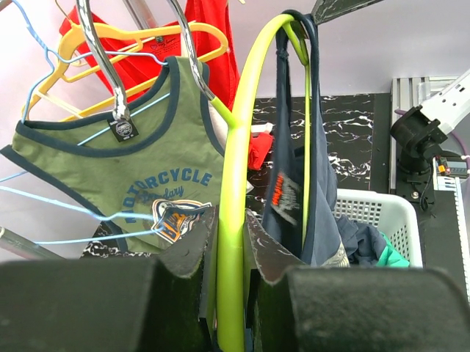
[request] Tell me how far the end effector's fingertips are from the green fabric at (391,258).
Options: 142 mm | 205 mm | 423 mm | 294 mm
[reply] 423 mm
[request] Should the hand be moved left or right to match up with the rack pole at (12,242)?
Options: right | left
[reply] left
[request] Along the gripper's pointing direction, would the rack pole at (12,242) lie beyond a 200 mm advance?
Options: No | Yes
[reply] No
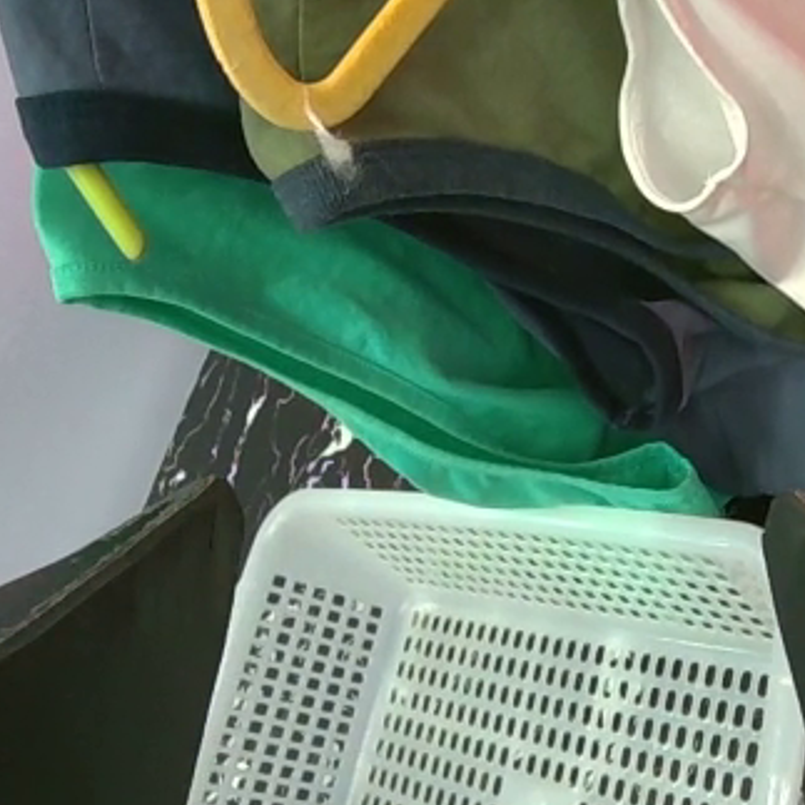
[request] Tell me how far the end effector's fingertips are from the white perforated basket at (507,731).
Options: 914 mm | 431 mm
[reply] 431 mm
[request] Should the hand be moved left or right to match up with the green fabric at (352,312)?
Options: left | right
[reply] left
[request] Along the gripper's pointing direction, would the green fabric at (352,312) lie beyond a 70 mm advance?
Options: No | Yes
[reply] Yes
